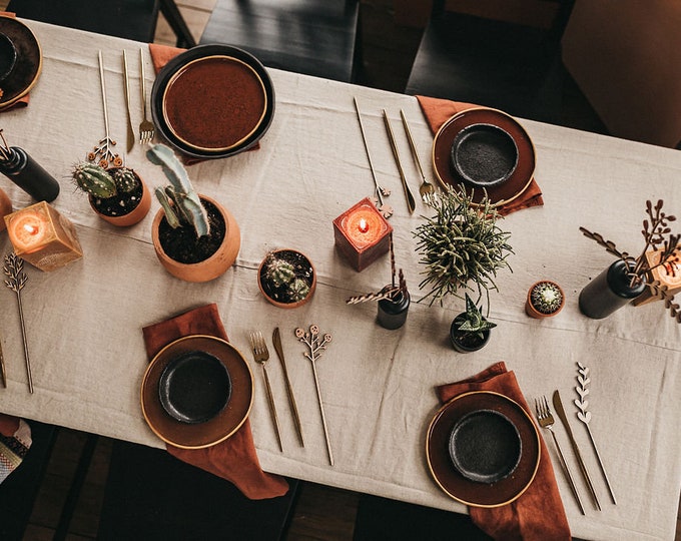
the gold knife located at (574, 445) major axis length	0.2 m.
the gold fork located at (262, 362) end-to-end length	0.2 m.
sensor-to-gold knife located at (574, 445) distance	1.4 m.
the folded napkin located at (234, 446) length	0.3 m.
